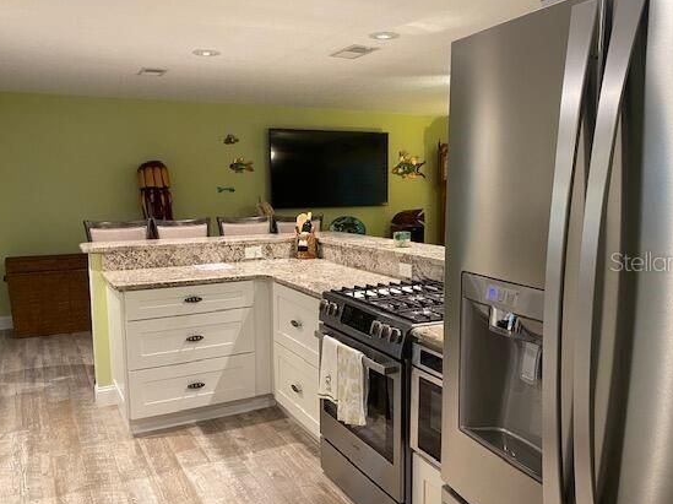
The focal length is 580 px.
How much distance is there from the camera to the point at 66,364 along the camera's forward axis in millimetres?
4456

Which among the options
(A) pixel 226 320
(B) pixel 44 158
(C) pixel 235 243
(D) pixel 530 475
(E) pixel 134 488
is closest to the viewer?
(D) pixel 530 475

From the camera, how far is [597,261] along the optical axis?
3.20ft

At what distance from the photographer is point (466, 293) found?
4.50ft

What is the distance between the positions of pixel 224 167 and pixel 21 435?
4.12 metres

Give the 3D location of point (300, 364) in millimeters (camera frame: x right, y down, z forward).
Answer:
(-187, 593, 3015)

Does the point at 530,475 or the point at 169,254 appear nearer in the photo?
the point at 530,475

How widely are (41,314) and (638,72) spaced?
558cm

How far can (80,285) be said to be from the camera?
5498 mm

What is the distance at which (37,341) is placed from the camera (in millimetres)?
5192

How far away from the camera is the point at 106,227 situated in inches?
173

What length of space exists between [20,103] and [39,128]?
280 mm

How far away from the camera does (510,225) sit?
4.00ft

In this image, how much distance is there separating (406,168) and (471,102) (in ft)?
18.3

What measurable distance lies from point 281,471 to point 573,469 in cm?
194

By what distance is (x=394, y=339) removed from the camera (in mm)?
2049

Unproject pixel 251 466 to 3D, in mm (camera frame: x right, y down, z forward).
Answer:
(-415, 1052, 2802)

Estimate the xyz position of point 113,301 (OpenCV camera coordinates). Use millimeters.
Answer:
(-1299, 286, 3338)

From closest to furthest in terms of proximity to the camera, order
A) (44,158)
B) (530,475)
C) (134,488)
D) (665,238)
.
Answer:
1. (665,238)
2. (530,475)
3. (134,488)
4. (44,158)

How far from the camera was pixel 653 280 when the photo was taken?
0.92 m

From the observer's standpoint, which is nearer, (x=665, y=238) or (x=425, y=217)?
(x=665, y=238)

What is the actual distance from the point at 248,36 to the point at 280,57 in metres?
0.64

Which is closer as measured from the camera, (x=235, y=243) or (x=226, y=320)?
(x=226, y=320)
